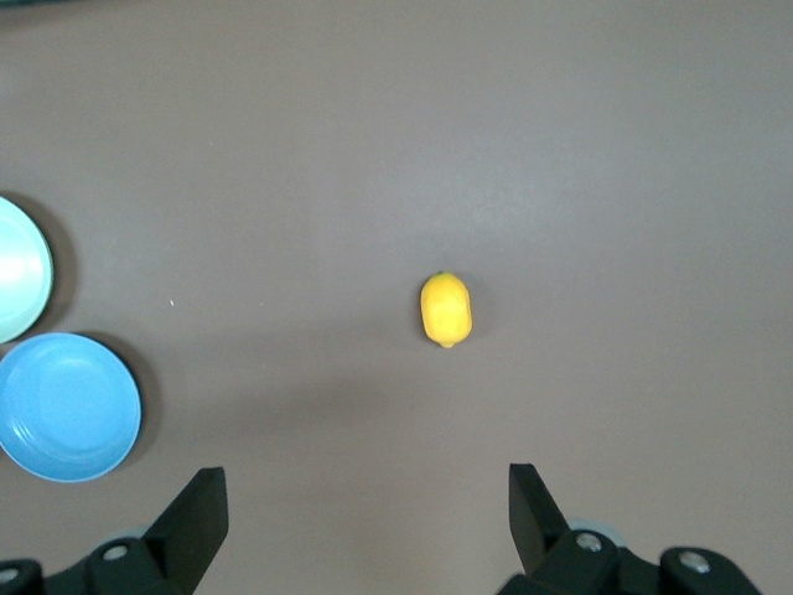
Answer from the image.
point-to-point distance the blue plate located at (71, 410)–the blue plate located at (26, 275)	18.5 centimetres
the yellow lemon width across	5.4 centimetres
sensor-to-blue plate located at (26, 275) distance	61.3 centimetres
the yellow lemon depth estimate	56.2 centimetres
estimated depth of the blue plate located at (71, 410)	63.2 centimetres
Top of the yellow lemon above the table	5.6 centimetres
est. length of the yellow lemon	8.9 centimetres
